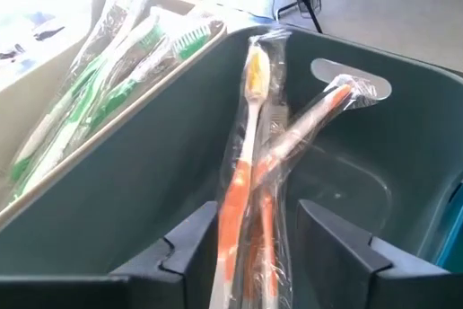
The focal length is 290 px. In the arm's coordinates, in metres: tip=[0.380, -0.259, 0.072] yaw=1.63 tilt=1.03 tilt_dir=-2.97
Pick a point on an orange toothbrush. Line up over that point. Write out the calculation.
Orange toothbrush: pixel (242, 170)
Where the gripper would land: (272, 252)
Gap right in the picture ≈ -0.012 m
Gap up in the picture ≈ 0.039 m
Picture right, in the arm's axes = (cos(yaw), sin(yaw)) = (cos(1.63), sin(1.63)) = (-0.059, 0.998)
Picture up, in the arm's axes = (-sin(yaw), cos(yaw)) = (-0.998, -0.059)
Move = gap right * picture right + gap up * picture up = -0.012 * (-0.059, 0.998) + 0.039 * (-0.998, -0.059) = (-0.038, -0.014) m
Target = tip + move = (0.380, -0.259) + (-0.038, -0.014) = (0.342, -0.273) m
Distance to move = sqrt((-0.038)^2 + (-0.014)^2) = 0.040 m
Lined up before moving (within 0.02 m)? 0.040 >= 0.02, so no
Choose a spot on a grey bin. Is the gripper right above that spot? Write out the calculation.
Grey bin: pixel (408, 161)
Where the gripper would land: (272, 252)
Gap right in the picture ≈ 0.078 m
Gap up in the picture ≈ 0.045 m
Picture right, in the arm's axes = (cos(yaw), sin(yaw)) = (cos(1.63), sin(1.63)) = (-0.059, 0.998)
Picture up, in the arm's axes = (-sin(yaw), cos(yaw)) = (-0.998, -0.059)
Move = gap right * picture right + gap up * picture up = 0.078 * (-0.059, 0.998) + 0.045 * (-0.998, -0.059) = (-0.050, 0.075) m
Target = tip + move = (0.380, -0.259) + (-0.050, 0.075) = (0.330, -0.184) m
Distance to move = sqrt((-0.050)^2 + 0.075^2) = 0.090 m
Lined up (within 0.02 m)? 0.090 >= 0.02, so no
